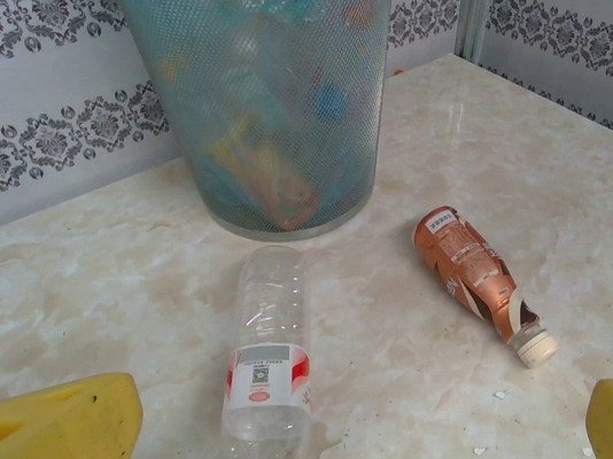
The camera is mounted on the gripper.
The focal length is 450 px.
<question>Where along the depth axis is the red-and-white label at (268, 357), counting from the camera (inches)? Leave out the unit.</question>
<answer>13.0</answer>
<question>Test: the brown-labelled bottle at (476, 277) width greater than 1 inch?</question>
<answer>yes</answer>
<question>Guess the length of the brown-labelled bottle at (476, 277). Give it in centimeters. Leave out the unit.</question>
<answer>16.3</answer>
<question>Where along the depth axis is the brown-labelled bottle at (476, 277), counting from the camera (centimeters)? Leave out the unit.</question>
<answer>39.7</answer>
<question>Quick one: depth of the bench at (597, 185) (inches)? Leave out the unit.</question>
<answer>22.1</answer>
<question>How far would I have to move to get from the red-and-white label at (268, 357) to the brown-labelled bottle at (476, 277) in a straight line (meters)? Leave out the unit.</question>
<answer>0.190</answer>
